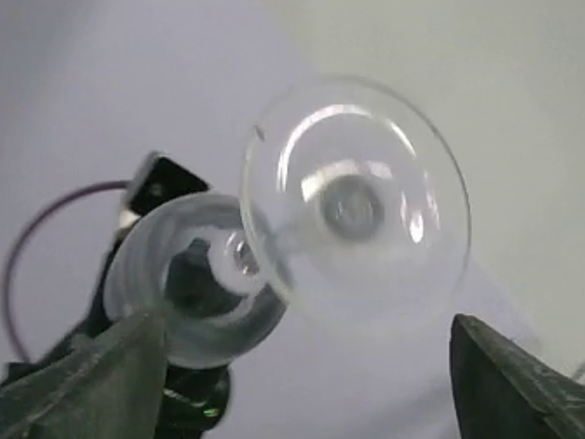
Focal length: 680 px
Say which is more distant from the camera: the spot at pixel (185,399) or the spot at pixel (545,136).

The spot at pixel (545,136).

Can you tell me which is farther away, the spot at pixel (465,54) or the spot at pixel (54,425)?

The spot at pixel (465,54).

Between the spot at pixel (552,276) and the spot at pixel (500,396), what's closest to the camera?

The spot at pixel (500,396).

please estimate depth for the spot at pixel (505,103)
Report lengths in metres.

1.013 m.

How far apart are the spot at pixel (552,276) and the spot at pixel (54,425) in real space, point to point, in metres?

1.009 m.

